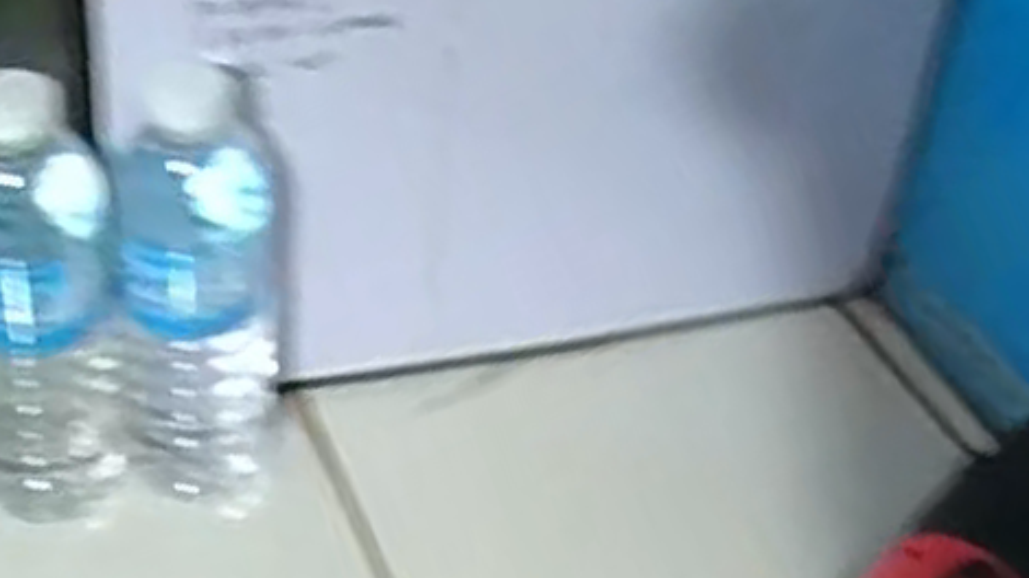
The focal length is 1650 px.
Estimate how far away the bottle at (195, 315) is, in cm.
67.7
